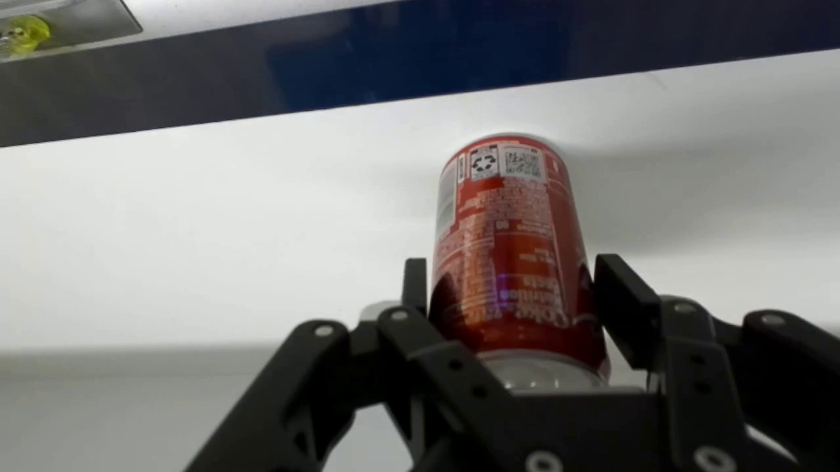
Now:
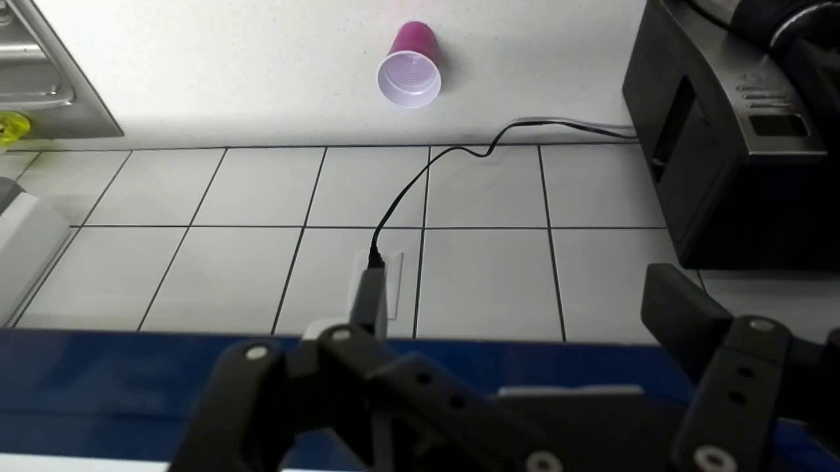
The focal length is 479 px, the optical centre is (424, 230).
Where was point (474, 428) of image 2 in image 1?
on the gripper
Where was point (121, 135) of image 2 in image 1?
[139, 30]
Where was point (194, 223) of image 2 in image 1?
hidden
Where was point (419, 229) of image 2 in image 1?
hidden
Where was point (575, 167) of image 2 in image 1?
out of view
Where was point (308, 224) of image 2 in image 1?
hidden
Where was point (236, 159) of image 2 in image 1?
hidden
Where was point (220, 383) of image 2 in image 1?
on the gripper
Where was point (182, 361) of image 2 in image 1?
[200, 52]
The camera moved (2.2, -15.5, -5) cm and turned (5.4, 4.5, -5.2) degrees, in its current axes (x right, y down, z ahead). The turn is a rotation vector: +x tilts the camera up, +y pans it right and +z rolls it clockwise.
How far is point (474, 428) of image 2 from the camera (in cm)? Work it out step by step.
In image 1: it moves with the camera, so can't triangulate
Estimated depth: about 7.7 cm
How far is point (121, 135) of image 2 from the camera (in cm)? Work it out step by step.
In image 1: (139, 30)
Lens distortion: small
Without the rotation = (139, 30) rotated by (-5.4, -4.5, 5.2) degrees = (116, 46)
Shift in y = 46 - 135 = -89 px
Pixels from centre = 46 - 230 = -184 px
Depth = (focal length * move down - pixels from centre * move ahead) / shift = (479 * (-15.5) - (-184) * (-5)) / (-89) = (-7424.5 - 920) / (-89) = -8344.5 / (-89) = 93.8 cm
